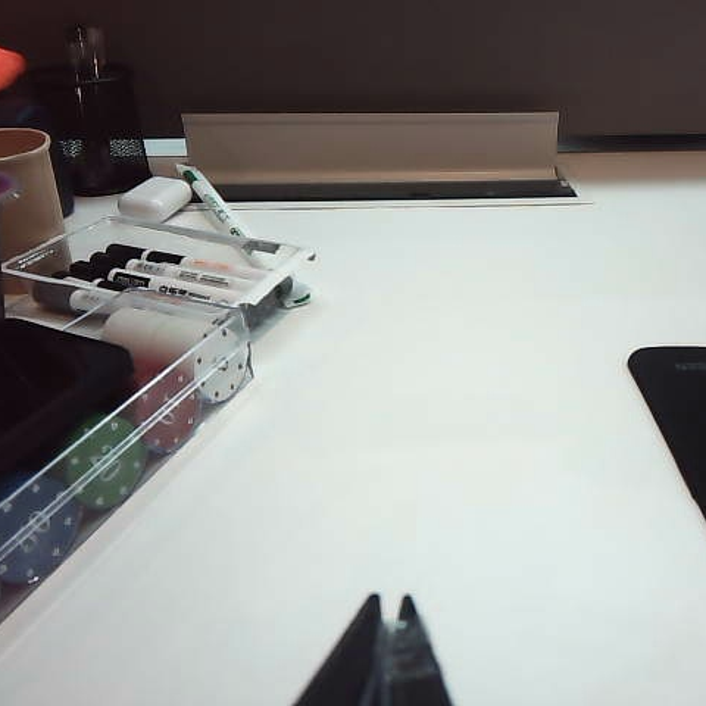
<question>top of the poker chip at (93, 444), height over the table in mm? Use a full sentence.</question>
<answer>Measured up from the table, the highest point of the poker chip at (93, 444) is at 44 millimetres.</answer>
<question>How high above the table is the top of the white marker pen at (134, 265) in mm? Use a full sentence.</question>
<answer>Measured up from the table, the highest point of the white marker pen at (134, 265) is at 24 millimetres.</answer>
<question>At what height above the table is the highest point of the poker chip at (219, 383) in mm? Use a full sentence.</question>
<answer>Measured up from the table, the highest point of the poker chip at (219, 383) is at 28 millimetres.</answer>
